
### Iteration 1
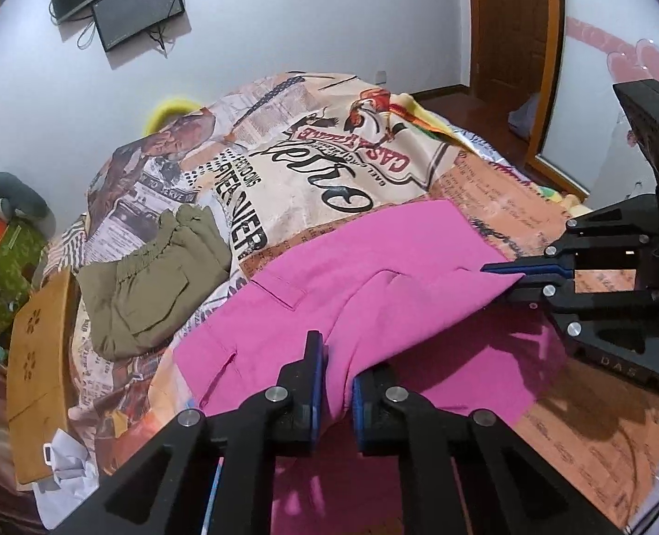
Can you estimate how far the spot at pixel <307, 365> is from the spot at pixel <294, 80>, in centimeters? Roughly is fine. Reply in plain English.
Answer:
Straight-line distance, the spot at pixel <294, 80> to the spot at pixel <307, 365>: 67 centimetres.
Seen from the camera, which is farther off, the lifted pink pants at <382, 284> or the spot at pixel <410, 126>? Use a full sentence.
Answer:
Of the pair the lifted pink pants at <382, 284> and the spot at pixel <410, 126>, the one farther out is the spot at pixel <410, 126>.
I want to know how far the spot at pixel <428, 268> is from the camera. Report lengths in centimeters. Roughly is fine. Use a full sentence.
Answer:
From the look of it, the spot at pixel <428, 268> is 21 centimetres from the camera.
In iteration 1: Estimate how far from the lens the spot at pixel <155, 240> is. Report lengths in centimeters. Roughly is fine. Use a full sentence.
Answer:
Seen from the camera, the spot at pixel <155, 240> lies at a depth of 42 centimetres.

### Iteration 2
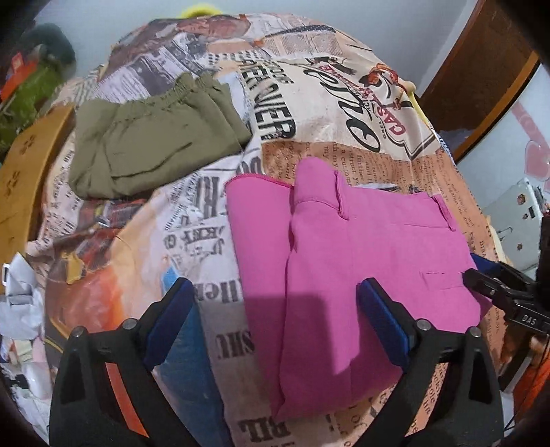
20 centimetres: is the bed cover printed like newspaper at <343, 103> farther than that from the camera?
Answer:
yes
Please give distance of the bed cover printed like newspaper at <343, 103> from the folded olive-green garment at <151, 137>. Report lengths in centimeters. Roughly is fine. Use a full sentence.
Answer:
A string stretched from the bed cover printed like newspaper at <343, 103> to the folded olive-green garment at <151, 137> would measure 27 centimetres.
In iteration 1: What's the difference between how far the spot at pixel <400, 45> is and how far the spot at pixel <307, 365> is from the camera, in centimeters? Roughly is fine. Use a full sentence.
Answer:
The spot at pixel <400, 45> is more remote from the camera than the spot at pixel <307, 365> by 132 centimetres.
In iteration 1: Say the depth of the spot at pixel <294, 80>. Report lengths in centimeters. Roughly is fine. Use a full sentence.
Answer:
In camera coordinates, the spot at pixel <294, 80> has a depth of 57 centimetres.
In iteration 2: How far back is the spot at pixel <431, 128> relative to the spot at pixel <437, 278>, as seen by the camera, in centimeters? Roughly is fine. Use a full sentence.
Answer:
Taking the spot at pixel <437, 278> as the reference, the spot at pixel <431, 128> is farther away by 25 centimetres.
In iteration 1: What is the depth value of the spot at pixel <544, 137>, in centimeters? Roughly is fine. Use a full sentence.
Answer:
The camera sees the spot at pixel <544, 137> at a depth of 99 centimetres.
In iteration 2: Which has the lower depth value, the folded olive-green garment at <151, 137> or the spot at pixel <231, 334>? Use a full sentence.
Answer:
Of the folded olive-green garment at <151, 137> and the spot at pixel <231, 334>, the shallower in depth is the spot at pixel <231, 334>.
